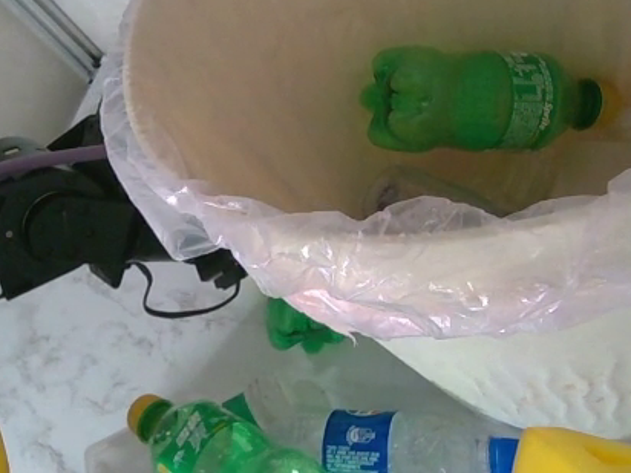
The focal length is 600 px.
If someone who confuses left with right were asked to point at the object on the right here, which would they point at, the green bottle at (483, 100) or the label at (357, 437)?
The label.

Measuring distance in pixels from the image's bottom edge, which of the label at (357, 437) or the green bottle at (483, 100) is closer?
The label.

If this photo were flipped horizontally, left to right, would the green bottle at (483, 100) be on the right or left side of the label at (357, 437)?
Left.

